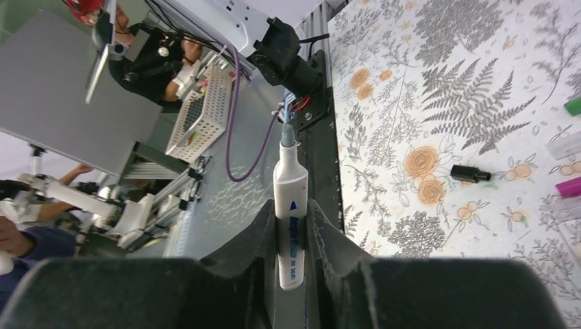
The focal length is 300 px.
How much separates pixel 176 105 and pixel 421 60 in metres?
1.44

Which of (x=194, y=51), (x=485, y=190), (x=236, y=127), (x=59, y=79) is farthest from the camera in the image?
(x=59, y=79)

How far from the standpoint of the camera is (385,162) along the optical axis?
37.7 centimetres

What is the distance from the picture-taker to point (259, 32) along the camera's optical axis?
47.7 cm

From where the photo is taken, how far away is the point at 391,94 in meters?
0.42

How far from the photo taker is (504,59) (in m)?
0.32

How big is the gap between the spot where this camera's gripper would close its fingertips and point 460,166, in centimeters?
22.0

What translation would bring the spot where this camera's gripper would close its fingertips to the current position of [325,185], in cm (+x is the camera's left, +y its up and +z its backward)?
(-4.8, -0.8, -29.2)

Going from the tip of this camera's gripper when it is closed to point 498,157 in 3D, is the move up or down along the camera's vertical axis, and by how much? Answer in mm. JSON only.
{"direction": "up", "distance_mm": 28}

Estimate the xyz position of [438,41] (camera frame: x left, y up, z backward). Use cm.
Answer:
(-19.8, 17.3, -40.2)

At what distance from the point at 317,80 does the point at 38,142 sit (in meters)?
2.03

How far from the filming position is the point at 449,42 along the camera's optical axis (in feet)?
1.27

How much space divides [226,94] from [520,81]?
782mm

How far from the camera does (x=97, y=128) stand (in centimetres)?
206.0

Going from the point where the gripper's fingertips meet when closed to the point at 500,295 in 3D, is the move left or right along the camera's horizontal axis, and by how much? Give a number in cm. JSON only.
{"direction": "right", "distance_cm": 2.3}

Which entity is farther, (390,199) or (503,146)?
(390,199)

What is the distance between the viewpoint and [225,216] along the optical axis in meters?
0.62

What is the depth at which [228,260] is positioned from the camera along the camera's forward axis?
73 millimetres

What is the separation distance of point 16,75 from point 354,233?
234.9 centimetres

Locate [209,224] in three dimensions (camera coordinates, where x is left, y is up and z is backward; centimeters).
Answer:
(18.5, -12.6, -65.8)

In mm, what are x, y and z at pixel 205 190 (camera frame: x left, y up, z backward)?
(228, -59, -766)

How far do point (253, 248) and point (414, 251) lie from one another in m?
0.26

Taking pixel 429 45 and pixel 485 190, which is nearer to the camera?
pixel 485 190

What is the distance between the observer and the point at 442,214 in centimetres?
29.5

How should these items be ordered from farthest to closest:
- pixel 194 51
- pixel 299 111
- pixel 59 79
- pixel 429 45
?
pixel 59 79, pixel 194 51, pixel 299 111, pixel 429 45

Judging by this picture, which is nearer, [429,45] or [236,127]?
[429,45]

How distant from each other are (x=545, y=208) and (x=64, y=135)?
238.3 cm
